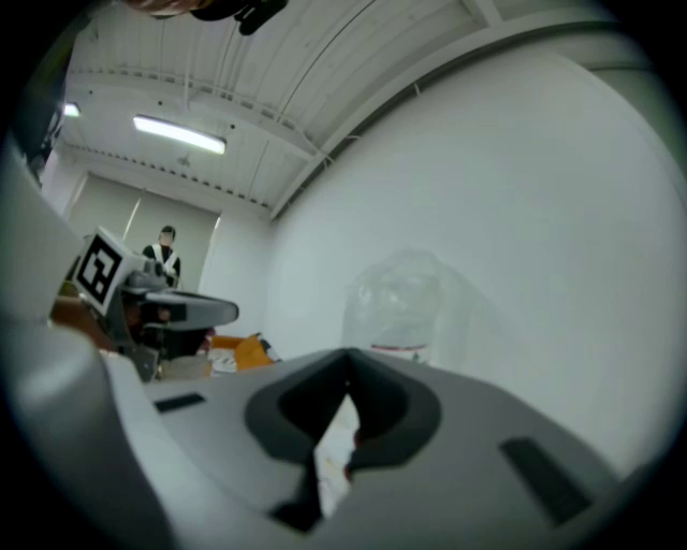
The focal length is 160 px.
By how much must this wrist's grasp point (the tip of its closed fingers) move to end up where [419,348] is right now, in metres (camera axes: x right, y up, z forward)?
(0.174, -0.129, 0.229)

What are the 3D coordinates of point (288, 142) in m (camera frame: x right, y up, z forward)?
(-0.589, 1.280, 1.314)

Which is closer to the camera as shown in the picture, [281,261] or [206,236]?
[281,261]

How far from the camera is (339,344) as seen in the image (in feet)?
2.652

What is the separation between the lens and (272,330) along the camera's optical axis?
70.05 inches

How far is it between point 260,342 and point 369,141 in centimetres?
242.5

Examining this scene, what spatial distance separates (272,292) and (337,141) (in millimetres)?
1993

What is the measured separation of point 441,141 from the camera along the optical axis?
1.901ft

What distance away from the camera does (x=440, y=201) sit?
21.66 inches

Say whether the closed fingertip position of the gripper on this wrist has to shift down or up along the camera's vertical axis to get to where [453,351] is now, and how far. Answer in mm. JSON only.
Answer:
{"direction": "down", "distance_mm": 189}

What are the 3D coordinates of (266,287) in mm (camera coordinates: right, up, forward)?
(-1315, -281, 2473)

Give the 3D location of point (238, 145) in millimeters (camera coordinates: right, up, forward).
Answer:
(-1364, 1571, 1503)

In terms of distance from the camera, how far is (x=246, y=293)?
2586 millimetres

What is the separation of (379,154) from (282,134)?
1086 millimetres

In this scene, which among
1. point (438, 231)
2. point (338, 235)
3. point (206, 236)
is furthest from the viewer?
point (206, 236)

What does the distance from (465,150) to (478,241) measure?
41.2 centimetres

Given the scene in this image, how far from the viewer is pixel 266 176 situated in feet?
6.932

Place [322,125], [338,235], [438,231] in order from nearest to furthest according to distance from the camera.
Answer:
[438,231] < [338,235] < [322,125]

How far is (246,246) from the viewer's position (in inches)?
106.54

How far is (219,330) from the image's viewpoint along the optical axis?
2.214 m

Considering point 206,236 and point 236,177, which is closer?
point 236,177

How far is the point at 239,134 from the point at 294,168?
0.821m

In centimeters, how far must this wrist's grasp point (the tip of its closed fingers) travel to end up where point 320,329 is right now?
94.9

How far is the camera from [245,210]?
2.753 meters

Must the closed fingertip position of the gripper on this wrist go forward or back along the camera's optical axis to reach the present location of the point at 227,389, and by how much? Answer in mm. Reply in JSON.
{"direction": "back", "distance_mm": 62}

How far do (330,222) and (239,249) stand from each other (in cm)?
229.6

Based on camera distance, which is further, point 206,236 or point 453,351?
point 206,236
